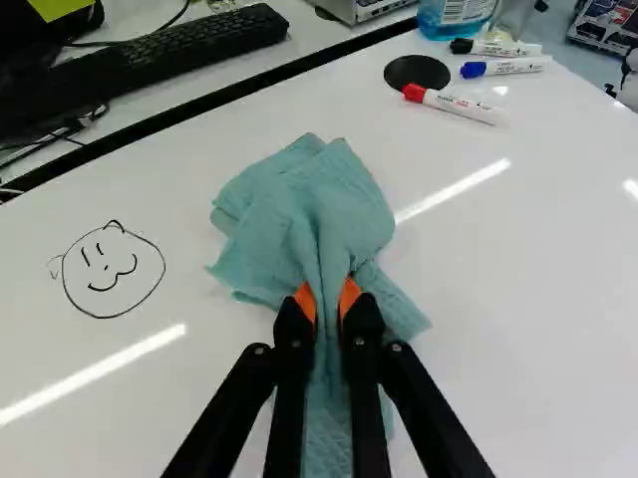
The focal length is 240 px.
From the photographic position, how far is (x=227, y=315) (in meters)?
0.208

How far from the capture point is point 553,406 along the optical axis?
16.6 cm

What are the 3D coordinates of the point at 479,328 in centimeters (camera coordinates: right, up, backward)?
(12.3, -6.5, -19.1)

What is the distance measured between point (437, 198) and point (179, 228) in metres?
0.269

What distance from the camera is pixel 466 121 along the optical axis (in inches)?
11.24

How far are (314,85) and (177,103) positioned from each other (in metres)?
0.192

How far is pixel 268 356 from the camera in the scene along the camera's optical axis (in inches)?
4.90

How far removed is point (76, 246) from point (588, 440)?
0.478 metres

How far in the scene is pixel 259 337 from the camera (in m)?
0.199

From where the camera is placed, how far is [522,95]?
29.9cm

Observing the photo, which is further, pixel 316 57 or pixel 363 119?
pixel 316 57

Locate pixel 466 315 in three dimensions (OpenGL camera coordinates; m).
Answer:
(0.114, -0.056, -0.196)

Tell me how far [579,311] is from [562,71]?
0.347 m

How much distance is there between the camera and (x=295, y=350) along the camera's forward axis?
0.122 metres

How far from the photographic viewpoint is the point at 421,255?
0.721 ft

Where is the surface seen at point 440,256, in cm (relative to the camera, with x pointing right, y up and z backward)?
(10.3, -0.8, -21.8)

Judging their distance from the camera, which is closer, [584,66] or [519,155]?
[519,155]

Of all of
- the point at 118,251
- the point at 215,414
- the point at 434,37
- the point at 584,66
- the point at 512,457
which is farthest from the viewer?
the point at 584,66

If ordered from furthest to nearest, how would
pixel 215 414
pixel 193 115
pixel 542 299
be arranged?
pixel 193 115, pixel 542 299, pixel 215 414

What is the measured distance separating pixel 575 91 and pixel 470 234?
282 mm

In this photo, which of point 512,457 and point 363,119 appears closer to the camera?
point 512,457

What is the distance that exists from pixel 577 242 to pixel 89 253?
0.479m

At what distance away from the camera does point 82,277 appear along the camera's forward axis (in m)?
0.231
